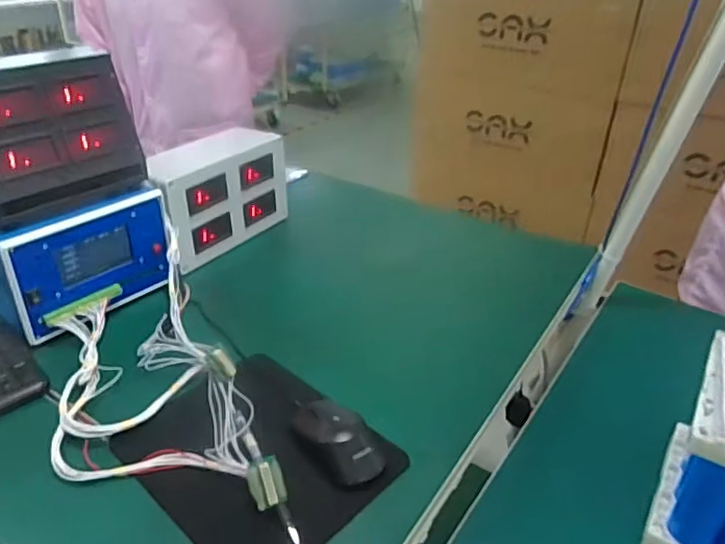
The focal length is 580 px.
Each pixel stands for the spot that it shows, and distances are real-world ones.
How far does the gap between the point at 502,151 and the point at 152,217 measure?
1.48 metres

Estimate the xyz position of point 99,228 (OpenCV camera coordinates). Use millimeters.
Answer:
(-324, -53, 699)

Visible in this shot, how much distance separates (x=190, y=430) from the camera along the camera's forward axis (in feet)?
1.89

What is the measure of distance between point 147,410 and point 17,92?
1.230 ft

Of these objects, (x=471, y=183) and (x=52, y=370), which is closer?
(x=52, y=370)

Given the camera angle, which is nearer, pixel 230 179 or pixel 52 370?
pixel 52 370

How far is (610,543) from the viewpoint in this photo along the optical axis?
58.9cm

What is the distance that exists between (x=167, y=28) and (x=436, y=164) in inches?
45.57

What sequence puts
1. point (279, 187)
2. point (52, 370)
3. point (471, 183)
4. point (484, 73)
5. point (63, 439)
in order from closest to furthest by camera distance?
point (63, 439) < point (52, 370) < point (279, 187) < point (484, 73) < point (471, 183)

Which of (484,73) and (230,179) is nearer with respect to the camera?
(230,179)

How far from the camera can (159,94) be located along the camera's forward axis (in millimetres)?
1306

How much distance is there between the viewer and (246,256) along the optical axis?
0.93m

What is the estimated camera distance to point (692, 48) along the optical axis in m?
0.71

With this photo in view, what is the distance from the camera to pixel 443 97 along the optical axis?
6.633 feet

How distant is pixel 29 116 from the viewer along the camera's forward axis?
0.63 metres

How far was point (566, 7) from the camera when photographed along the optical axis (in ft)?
5.49

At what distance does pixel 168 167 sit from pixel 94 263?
0.524ft

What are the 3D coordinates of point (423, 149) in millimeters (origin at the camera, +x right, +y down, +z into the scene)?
(224, -455, 2168)

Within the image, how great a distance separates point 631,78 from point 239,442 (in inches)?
60.40

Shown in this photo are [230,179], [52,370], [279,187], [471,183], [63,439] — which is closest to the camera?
[63,439]

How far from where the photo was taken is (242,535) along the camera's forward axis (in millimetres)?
483

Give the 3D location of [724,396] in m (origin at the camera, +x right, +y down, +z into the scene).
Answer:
(0.321, 0.111, 0.531)

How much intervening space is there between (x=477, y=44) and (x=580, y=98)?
14.75 inches
